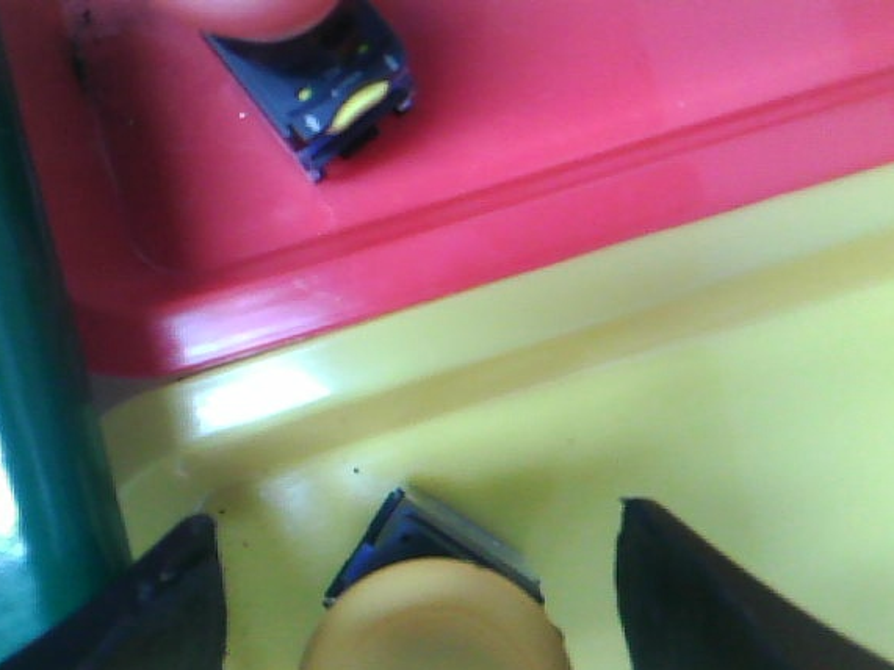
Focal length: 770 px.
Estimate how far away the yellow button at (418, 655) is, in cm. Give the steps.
Actual span ≈ 3.7 cm
Edges: (304, 655), (565, 655)
Apparent span = 565 - 304 = 261 px
Distance = focal length × actual span / apparent span = 770 × 3.7 / 261 = 10.9 cm
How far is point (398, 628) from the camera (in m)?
0.105
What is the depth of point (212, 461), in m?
0.159
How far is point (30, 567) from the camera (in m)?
0.113
